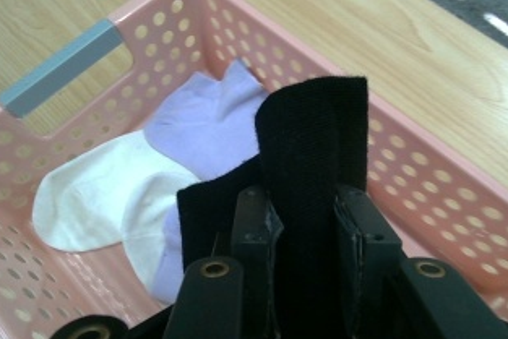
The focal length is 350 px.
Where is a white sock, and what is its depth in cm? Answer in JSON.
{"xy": [86, 188], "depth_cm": 25.4}
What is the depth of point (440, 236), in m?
0.227
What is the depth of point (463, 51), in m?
0.293
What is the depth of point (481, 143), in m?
0.266
